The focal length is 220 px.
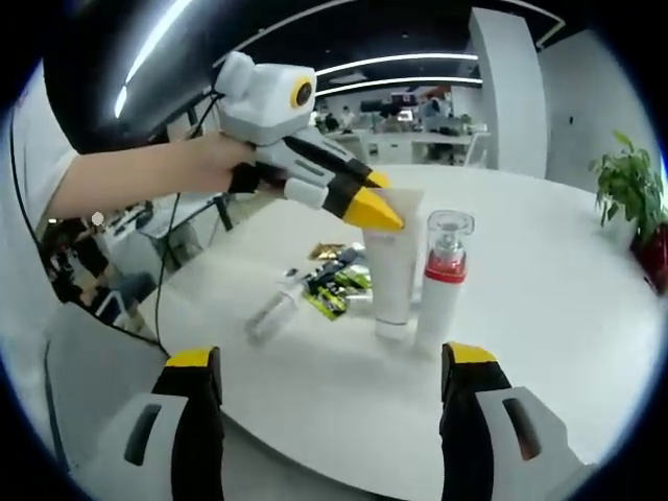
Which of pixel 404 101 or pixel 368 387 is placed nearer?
pixel 368 387

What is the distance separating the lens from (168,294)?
0.437 metres

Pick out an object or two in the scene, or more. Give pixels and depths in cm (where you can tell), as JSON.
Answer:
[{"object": "white tube", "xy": [396, 261], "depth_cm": 19.8}, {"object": "small clear bottle", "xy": [273, 311]}, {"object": "pump bottle", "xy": [438, 282], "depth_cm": 16.8}, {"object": "white table", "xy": [543, 313]}]

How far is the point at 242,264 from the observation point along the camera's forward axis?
48.9 cm

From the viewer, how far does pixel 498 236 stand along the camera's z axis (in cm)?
38.8

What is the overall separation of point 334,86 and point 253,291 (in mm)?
5547

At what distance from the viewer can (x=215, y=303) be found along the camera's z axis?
38.4 cm

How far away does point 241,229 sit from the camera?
68.3 centimetres

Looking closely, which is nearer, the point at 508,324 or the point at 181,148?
the point at 181,148

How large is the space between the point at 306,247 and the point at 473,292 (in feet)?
1.164

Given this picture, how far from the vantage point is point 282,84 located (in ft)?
0.400

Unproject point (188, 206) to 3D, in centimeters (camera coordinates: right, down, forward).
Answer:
(-47.0, -15.2, 61.7)

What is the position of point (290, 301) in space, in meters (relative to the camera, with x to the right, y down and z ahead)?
(-0.060, 0.075, 0.328)

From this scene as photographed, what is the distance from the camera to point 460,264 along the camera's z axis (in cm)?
16.0

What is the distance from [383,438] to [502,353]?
6.93 inches

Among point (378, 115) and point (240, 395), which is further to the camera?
point (378, 115)

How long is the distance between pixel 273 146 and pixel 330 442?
283 millimetres

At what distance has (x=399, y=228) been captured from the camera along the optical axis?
0.171 m
